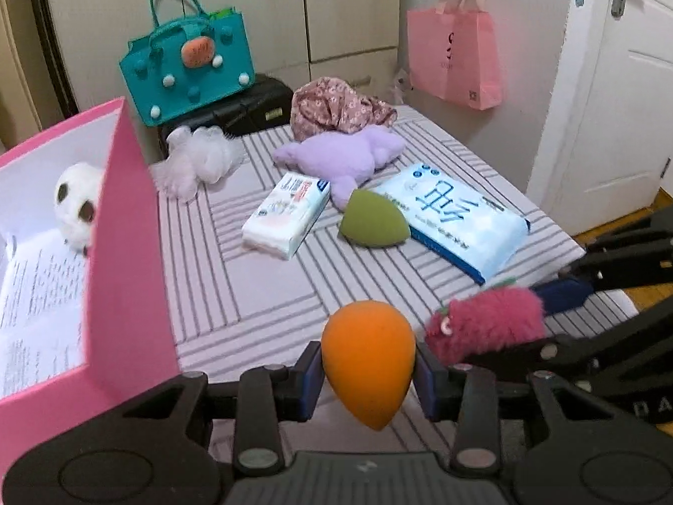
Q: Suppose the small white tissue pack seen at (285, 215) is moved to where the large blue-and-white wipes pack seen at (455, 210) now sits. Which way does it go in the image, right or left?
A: Right
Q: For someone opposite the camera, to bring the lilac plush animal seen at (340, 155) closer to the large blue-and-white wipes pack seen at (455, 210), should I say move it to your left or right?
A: Left
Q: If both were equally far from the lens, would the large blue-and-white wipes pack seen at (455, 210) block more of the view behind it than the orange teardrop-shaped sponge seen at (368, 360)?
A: Yes
